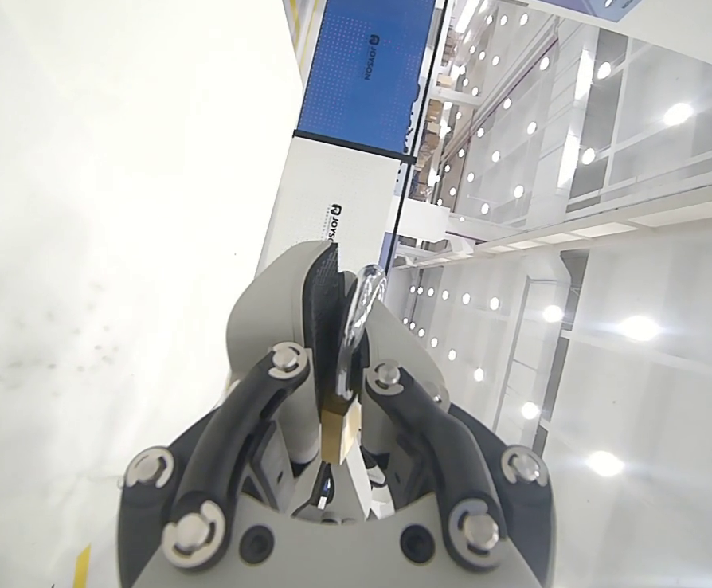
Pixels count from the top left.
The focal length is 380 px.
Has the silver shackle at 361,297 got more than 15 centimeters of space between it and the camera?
no

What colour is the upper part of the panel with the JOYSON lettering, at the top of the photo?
Blue

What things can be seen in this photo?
A grey and black gripper, a shiny metal loop, a brass-coloured piece, a blue and white panel with lettering, a large white surface and ceiling lights are in view.

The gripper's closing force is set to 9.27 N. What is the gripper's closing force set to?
The gripper's closing force is set to 9.27 N.

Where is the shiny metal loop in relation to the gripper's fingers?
The shiny metal loop is between the gripper's two fingers.

